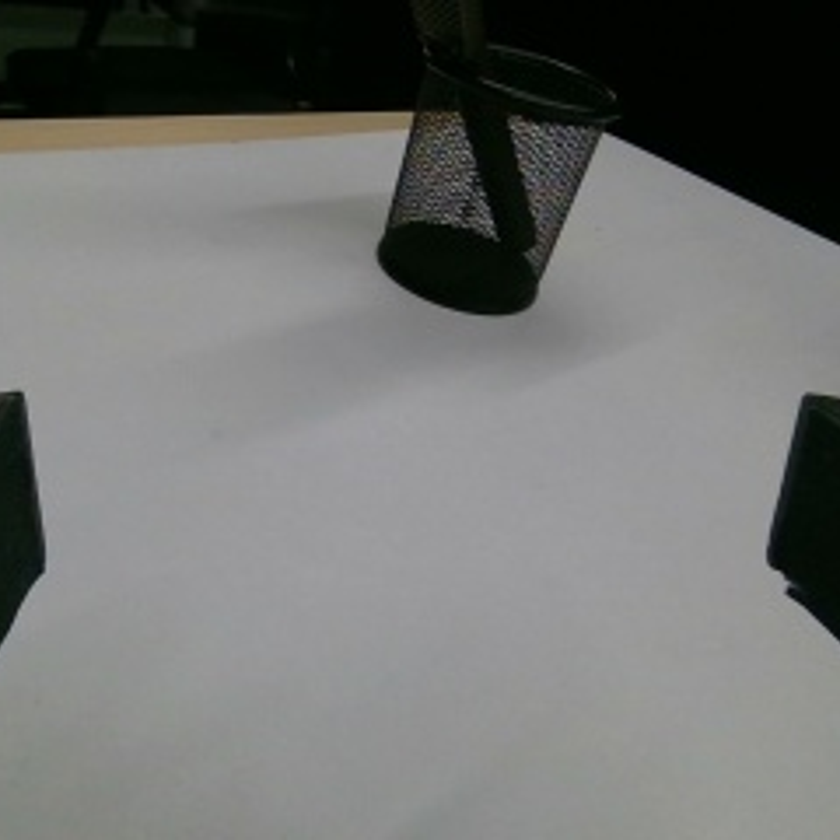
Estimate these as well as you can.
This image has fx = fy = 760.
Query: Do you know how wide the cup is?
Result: 7.4 centimeters
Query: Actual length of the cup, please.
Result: 12.9 centimeters
